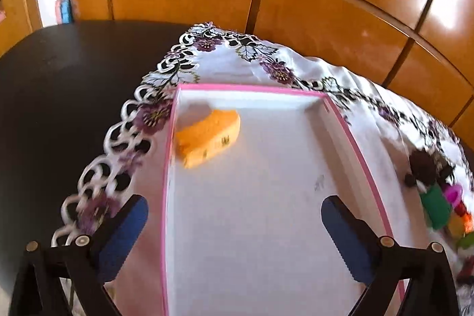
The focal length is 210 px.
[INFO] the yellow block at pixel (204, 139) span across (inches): 1.3
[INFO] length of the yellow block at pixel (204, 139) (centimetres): 6.4
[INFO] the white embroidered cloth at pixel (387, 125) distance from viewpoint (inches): 11.3
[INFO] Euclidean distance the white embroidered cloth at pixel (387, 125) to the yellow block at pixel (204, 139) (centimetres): 30.9
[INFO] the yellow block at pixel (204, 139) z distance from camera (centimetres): 17.5
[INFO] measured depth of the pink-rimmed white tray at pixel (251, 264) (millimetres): 135
